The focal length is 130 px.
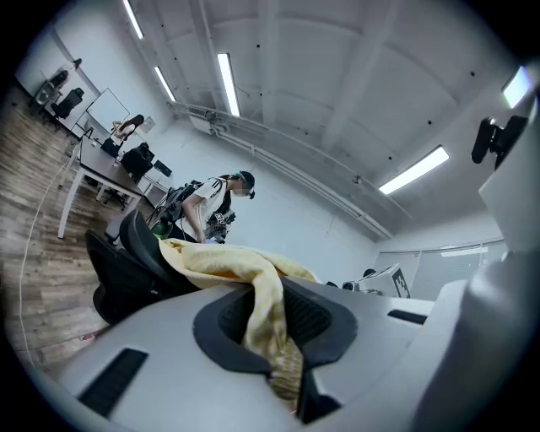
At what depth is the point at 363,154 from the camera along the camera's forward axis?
219.1 cm

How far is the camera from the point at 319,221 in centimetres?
283.4

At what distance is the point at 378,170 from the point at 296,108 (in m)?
2.20

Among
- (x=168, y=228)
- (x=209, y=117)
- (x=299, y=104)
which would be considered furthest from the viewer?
(x=209, y=117)

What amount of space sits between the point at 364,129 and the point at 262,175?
238.2cm

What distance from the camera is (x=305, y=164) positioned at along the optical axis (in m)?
2.81

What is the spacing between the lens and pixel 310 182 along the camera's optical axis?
2535 mm

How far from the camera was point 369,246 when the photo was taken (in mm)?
2690

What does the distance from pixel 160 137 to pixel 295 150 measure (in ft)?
15.38

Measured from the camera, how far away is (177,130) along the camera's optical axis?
133.89 inches

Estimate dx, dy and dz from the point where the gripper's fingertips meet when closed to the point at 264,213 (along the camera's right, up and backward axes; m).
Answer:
(-0.122, 0.084, -2.705)

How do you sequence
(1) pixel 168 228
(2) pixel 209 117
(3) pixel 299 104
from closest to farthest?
(1) pixel 168 228 < (3) pixel 299 104 < (2) pixel 209 117

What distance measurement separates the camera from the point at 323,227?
2801mm

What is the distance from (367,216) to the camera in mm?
2282

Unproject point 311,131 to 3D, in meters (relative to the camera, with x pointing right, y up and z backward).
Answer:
(0.941, 1.884, -2.477)

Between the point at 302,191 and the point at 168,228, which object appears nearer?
the point at 168,228

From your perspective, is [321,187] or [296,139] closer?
[296,139]

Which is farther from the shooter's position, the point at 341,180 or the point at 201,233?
the point at 341,180

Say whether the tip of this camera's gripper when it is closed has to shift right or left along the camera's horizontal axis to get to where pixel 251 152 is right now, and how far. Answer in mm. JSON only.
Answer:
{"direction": "left", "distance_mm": 416}

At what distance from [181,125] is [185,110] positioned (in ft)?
2.40

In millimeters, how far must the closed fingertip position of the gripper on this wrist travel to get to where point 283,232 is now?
2654

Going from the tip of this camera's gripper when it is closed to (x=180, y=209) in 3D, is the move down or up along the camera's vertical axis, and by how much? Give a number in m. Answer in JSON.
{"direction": "up", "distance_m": 0.097}

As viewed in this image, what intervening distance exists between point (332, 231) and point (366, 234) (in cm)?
100.1

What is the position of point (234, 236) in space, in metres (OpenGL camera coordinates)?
(-0.759, -0.459, -2.651)

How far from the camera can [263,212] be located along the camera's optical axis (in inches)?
111.13

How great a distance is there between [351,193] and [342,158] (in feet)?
2.79

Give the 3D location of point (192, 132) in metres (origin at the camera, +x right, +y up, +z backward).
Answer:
(-2.497, 2.686, -3.357)
